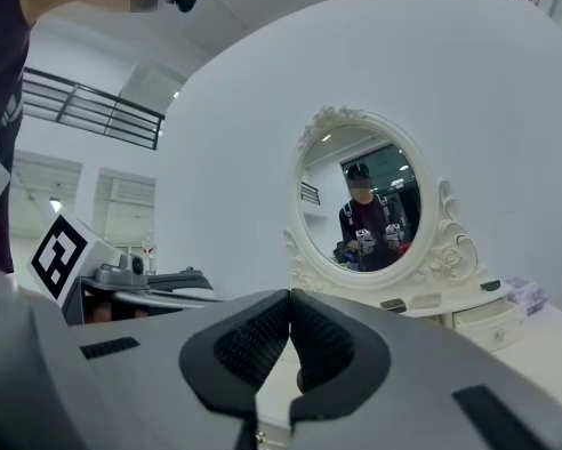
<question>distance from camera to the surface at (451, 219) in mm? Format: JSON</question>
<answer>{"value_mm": 384}</answer>
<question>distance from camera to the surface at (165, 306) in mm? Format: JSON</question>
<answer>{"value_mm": 112}</answer>
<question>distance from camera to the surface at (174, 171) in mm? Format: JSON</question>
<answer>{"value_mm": 1678}</answer>
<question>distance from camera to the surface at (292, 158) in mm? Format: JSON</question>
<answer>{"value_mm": 718}</answer>
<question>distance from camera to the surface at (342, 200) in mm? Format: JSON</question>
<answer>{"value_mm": 642}</answer>
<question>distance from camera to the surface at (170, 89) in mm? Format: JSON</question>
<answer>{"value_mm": 2842}</answer>
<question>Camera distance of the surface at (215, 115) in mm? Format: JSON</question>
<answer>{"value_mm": 1229}</answer>
